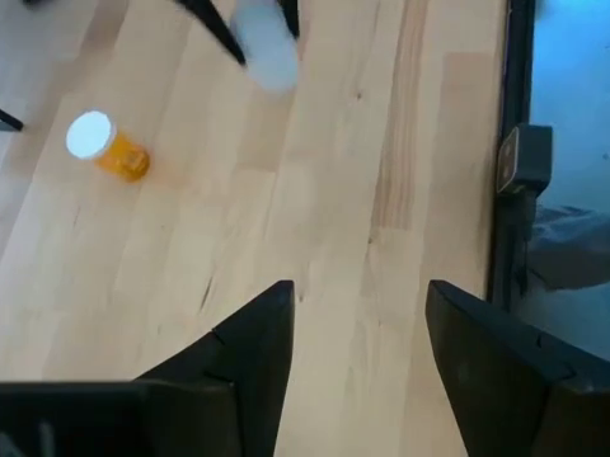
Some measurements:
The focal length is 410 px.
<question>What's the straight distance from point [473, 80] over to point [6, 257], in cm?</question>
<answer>Approximately 50.4 centimeters</answer>
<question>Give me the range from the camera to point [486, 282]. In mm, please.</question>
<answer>Approximately 326 millimeters</answer>
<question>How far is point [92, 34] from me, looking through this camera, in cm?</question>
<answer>Approximately 50.8 centimeters</answer>
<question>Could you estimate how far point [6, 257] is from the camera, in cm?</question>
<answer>Approximately 44.1 centimeters</answer>
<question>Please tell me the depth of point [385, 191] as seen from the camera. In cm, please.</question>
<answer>Approximately 36.6 centimeters</answer>
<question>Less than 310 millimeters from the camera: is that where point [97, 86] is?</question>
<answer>No</answer>
